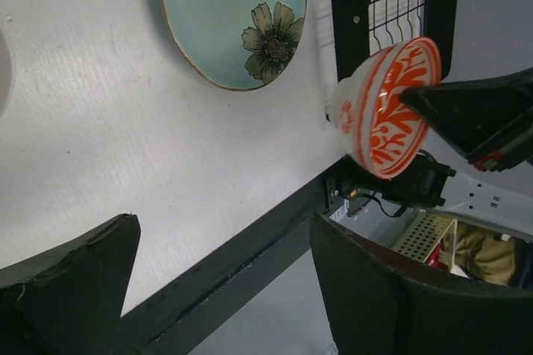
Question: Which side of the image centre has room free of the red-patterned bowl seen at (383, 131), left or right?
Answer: left

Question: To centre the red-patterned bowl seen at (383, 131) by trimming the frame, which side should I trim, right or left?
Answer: left

